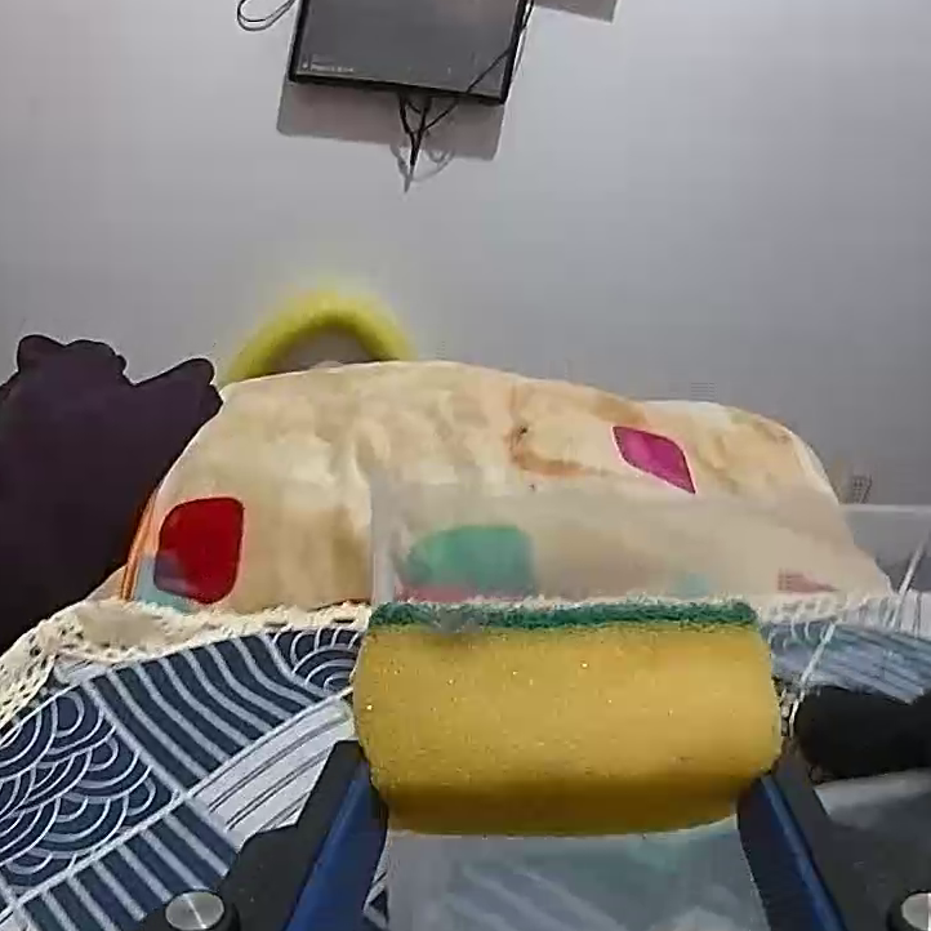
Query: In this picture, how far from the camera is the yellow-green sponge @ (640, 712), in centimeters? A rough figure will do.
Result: 11 cm.
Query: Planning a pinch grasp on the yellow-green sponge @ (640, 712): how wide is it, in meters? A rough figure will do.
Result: 0.03 m
